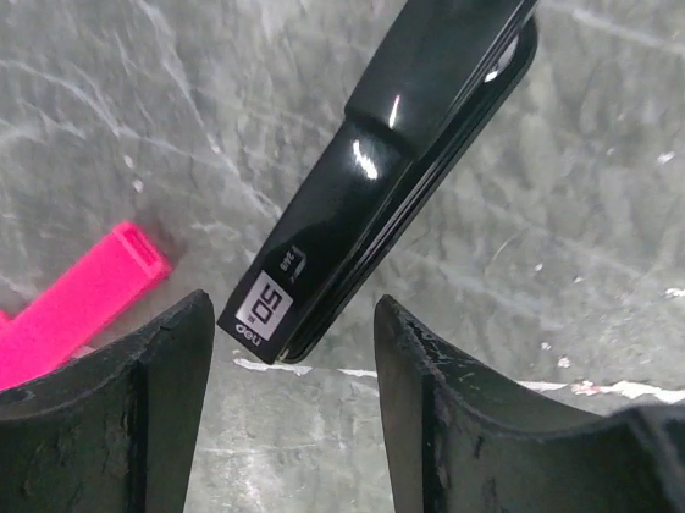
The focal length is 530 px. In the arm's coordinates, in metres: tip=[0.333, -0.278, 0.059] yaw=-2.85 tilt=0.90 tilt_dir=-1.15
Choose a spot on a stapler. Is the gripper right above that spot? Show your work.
Stapler: at (454, 54)
Spot straight below the gripper: (300, 301)
Gap right in the picture ≈ 0.042 m
Gap up in the picture ≈ 0.066 m
Picture right, in the arm's axes = (cos(yaw), sin(yaw)) = (cos(-2.85), sin(-2.85)) = (-0.958, -0.287)
Picture up, in the arm's axes = (-sin(yaw), cos(yaw)) = (0.287, -0.958)
Move = gap right × picture right + gap up × picture up = 0.042 × (-0.958, -0.287) + 0.066 × (0.287, -0.958) = (-0.021, -0.075) m
New position = tip + move = (0.333, -0.278) + (-0.021, -0.075) = (0.312, -0.353) m
Length of the move = √((-0.021)² + (-0.075)²) = 0.078 m
Lined up (within 0.02 m)? 0.078 ≥ 0.02, so no
